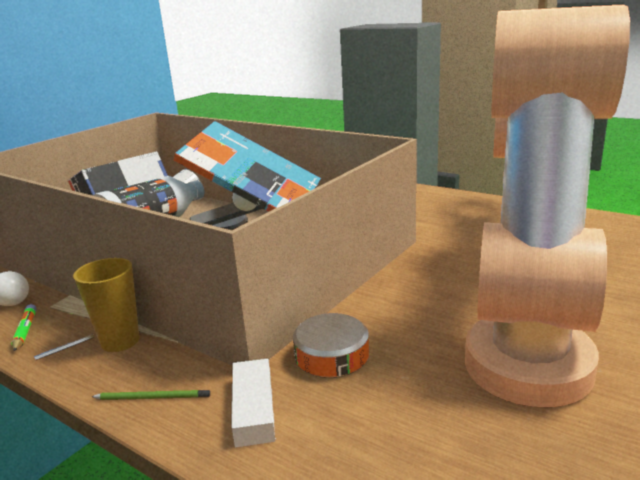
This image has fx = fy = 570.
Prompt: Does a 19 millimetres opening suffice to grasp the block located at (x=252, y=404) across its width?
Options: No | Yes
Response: No

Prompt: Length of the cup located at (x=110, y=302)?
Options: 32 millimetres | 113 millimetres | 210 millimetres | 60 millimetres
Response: 113 millimetres

